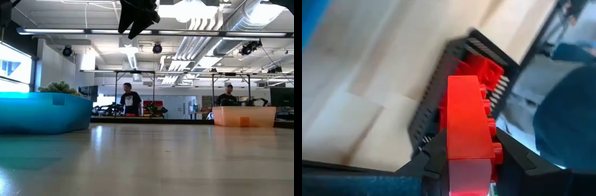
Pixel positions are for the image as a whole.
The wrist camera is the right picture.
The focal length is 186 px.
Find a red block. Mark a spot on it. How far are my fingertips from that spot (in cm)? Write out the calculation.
Where the fingertips would meet: pixel (471, 137), depth ≈ 11.0 cm
Red block: pixel (466, 131), depth ≈ 8.9 cm
Forward = object depth − fingertip depth = 8.9 − 11.0 = -2.1 cm
Right of the fingertips ≈ -0.4 cm
Down from the fingertips ≈ -0.6 cm
Distance = √(forward² + right² + down²) = √((-2.1)² + (-0.4)² + (-0.6)²) = 2.2 cm
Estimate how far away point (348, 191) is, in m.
0.035
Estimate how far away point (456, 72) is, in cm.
21.6
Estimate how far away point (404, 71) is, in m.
0.213
